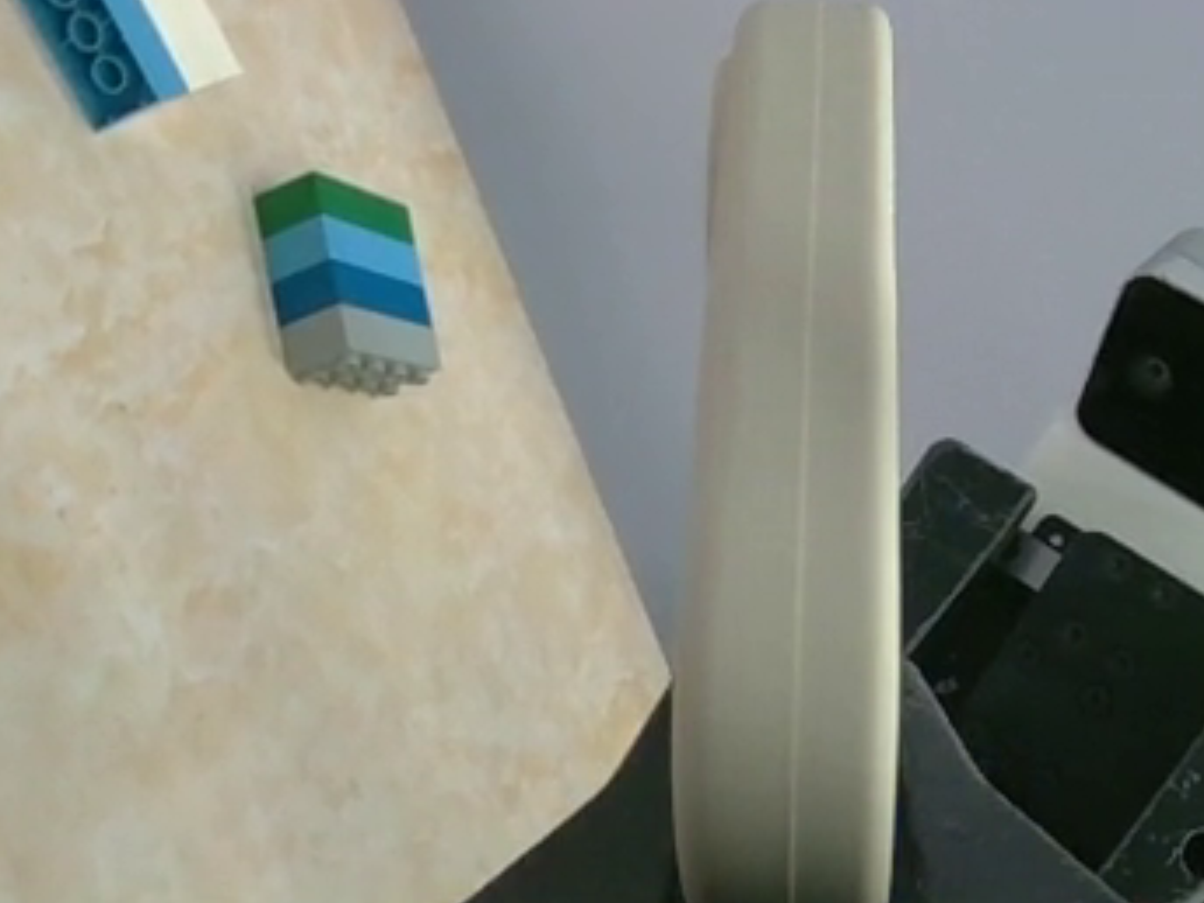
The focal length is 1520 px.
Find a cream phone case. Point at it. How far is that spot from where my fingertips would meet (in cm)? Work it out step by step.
Where the fingertips would meet: pixel (801, 690), depth ≈ 14.9 cm
Cream phone case: pixel (792, 460), depth ≈ 9.5 cm
Forward = object depth - fingertip depth = 9.5 - 14.9 = -5.4 cm
Right of the fingertips ≈ -0.1 cm
Down from the fingertips ≈ -2.1 cm
Straight-line distance = √(forward² + right² + down²) = √((-5.4)² + (-0.1)² + (-2.1)²) = 5.8 cm
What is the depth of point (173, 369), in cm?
54.8
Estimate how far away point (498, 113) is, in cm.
85.0
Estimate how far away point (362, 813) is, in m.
0.57
